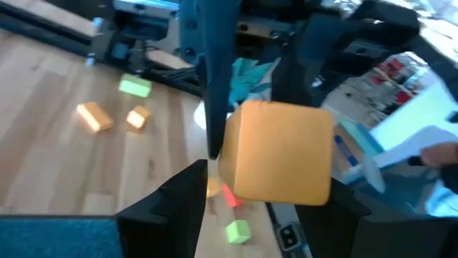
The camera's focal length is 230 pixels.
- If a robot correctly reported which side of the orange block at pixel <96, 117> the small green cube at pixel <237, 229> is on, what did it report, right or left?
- right
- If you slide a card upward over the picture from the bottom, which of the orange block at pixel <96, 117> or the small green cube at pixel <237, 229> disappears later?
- the orange block
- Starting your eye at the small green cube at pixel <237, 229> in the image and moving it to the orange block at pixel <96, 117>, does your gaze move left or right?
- left
